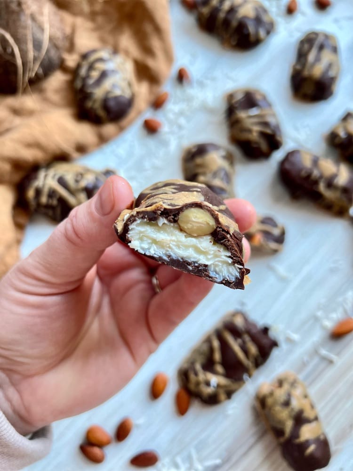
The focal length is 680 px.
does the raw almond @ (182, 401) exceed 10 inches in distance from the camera Yes.
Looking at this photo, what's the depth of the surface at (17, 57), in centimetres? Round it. 51
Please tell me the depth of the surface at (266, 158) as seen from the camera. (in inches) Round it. 23
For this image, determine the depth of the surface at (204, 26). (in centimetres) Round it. 60
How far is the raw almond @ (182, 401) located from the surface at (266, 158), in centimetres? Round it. 21
